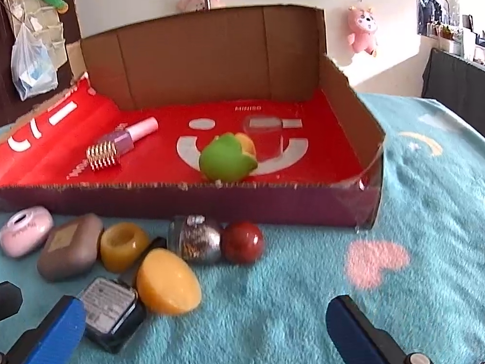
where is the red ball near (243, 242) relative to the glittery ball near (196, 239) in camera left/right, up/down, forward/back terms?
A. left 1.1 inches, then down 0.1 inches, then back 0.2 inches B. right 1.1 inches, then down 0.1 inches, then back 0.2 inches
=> B. right 1.1 inches, then down 0.1 inches, then back 0.2 inches
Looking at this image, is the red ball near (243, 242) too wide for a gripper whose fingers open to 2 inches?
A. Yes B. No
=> B. No
